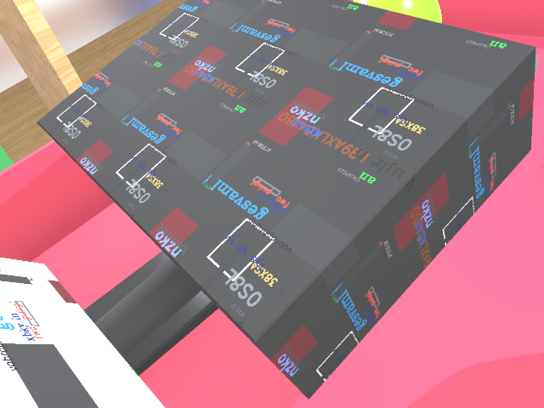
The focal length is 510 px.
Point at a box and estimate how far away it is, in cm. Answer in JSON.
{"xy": [302, 156], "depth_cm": 20.7}
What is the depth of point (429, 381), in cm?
23.2
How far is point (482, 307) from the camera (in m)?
0.25
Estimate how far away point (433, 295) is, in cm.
26.7
